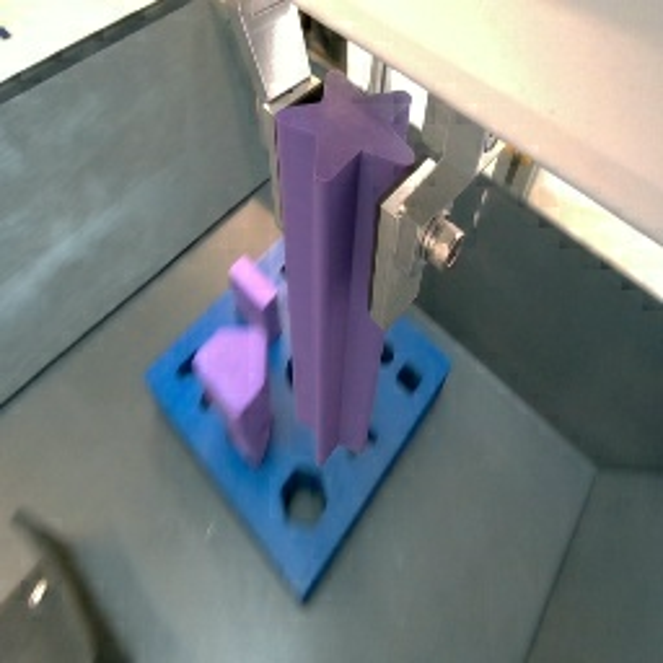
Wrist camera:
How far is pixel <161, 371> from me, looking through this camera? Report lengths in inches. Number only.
16.3

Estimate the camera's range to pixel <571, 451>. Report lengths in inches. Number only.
17.2

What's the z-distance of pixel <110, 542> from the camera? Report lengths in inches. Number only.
15.4

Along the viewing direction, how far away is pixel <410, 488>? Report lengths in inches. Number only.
16.5

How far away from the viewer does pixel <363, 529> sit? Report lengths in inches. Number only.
15.7

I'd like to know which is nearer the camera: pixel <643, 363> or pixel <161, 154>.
pixel <643, 363>

